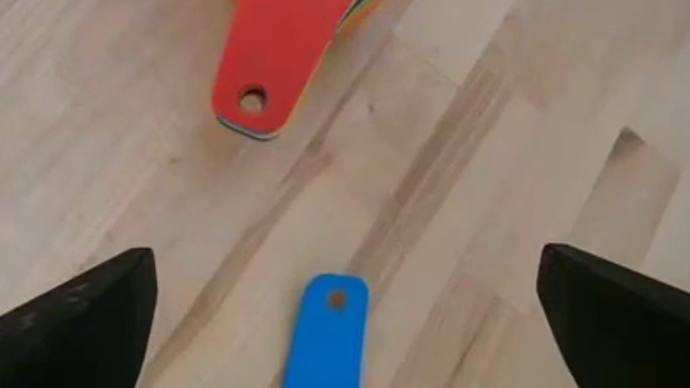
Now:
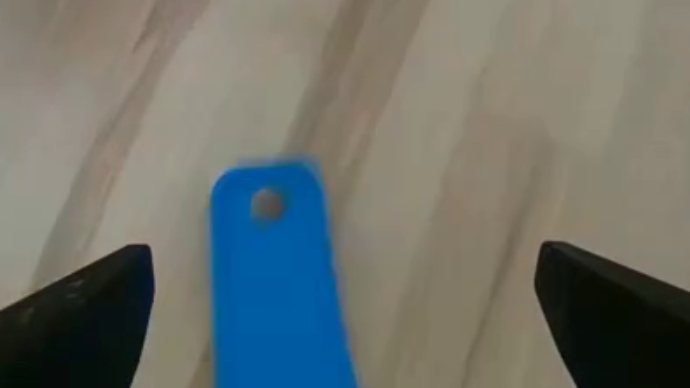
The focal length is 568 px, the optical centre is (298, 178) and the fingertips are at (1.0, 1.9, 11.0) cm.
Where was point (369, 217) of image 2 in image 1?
[385, 321]
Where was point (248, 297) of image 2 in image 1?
[311, 353]
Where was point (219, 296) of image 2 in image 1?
[295, 348]
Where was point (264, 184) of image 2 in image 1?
[336, 287]
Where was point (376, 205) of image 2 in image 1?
[390, 315]
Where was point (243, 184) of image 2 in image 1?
[325, 284]
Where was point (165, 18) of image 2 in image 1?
[298, 173]
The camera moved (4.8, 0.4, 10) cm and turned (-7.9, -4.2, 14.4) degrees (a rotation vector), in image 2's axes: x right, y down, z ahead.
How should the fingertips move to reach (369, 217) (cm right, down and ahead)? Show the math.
Same point in image 1: (385, 321)
Lens distortion: small
Without the rotation = (385, 321) rotated by (7.9, 4.2, -14.4) degrees = (449, 211)
Disparity in x = 449 − 369 = 80 px
Pixels from centre = 449 − 298 = 151 px
Depth = (focal length × move right − pixels from centre × move ahead) ÷ disparity = (568 × 4.8 − 151 × 10) ÷ 80 = (2726.4 − 1510) ÷ 80 = 1216.4 ÷ 80 = 15.2 cm
Right of the camera = (x − centre x) × depth ÷ focal length = (369 − 298) × 15.2 ÷ 568 = 1.9 cm
Down from the camera = (y − centre y) × depth ÷ focal length = (217 − 178) × 15.2 ÷ 568 = 1.0 cm
From the fingertips = (right, down, depth) − fingertips = (1.9, 1.0, 15.2) − (1.0, 1.9, 11.0) = (0.9, -0.9, 4.2) cm
Would the fingertips close on that exact spot? no
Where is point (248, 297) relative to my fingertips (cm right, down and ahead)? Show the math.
Same point in image 1: (311, 353)
Lens distortion: small
Without the rotation = (311, 353) rotated by (7.9, 4.2, -14.4) degrees = (384, 258)
Disparity in x = 384 − 248 = 136 px
Pixels from centre = 384 − 298 = 86 px
Depth = (focal length × move right − pixels from centre × move ahead) ÷ disparity = (568 × 4.8 − 86 × 10) ÷ 136 = (2726.4 − 860) ÷ 136 = 1866.4 ÷ 136 = 13.7 cm
Right of the camera = (x − centre x) × depth ÷ focal length = (248 − 298) × 13.7 ÷ 568 = -1.2 cm
Down from the camera = (y − centre y) × depth ÷ focal length = (297 − 178) × 13.7 ÷ 568 = 2.9 cm
From the fingertips = (right, down, depth) − fingertips = (-1.2, 2.9, 13.7) − (1.0, 1.9, 11.0) = (-2.2, 1.0, 2.7) cm
Would the fingertips close on that exact spot? no
